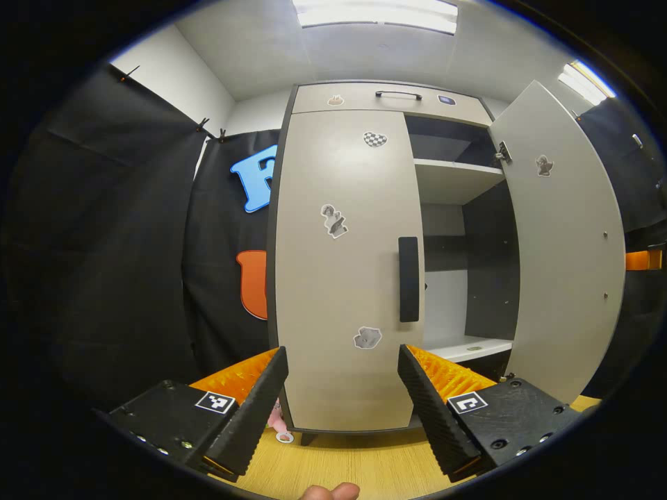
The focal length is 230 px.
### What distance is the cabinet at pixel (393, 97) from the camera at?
Around 384mm.

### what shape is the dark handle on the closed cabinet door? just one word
rectangular

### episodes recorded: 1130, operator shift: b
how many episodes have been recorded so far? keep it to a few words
1130 episodes

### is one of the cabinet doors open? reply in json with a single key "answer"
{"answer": "yes"}

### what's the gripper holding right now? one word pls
nothing

